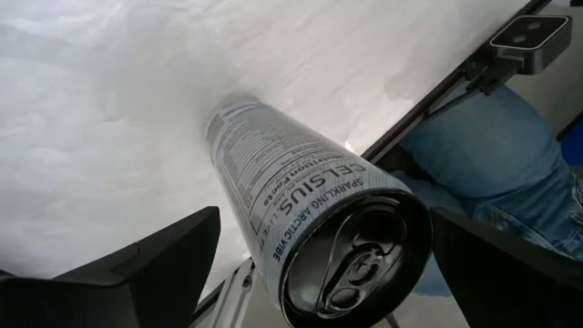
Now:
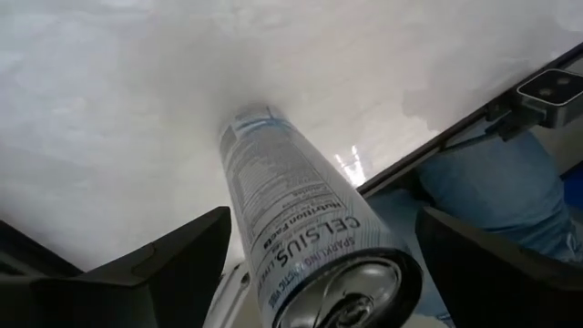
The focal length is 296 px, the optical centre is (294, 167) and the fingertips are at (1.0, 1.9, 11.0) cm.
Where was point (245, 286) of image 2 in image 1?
[248, 289]
